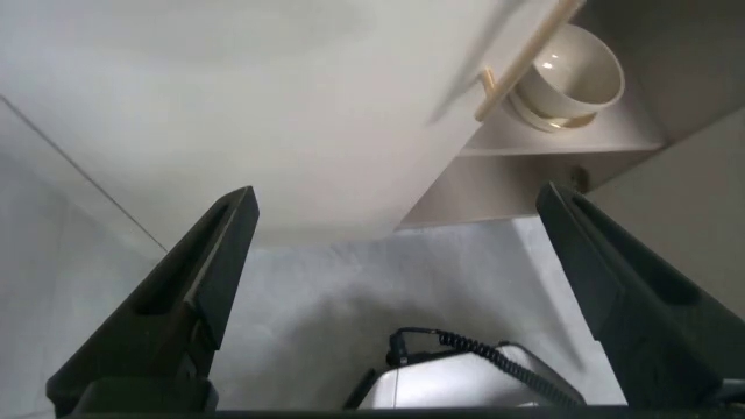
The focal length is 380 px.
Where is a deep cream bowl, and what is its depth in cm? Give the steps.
Location: (573, 83)
Opposite edges: (546, 116), (604, 44)
Apparent size = √((604 − 546)² + (116 − 44)²) = 92 px
True size ≈ 13.7 cm
Distance = focal length × true size / apparent size = 380 × 13.7 / 92 = 56.6 cm
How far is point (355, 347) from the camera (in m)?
0.781
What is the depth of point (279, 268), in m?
0.790
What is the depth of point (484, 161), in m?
0.835
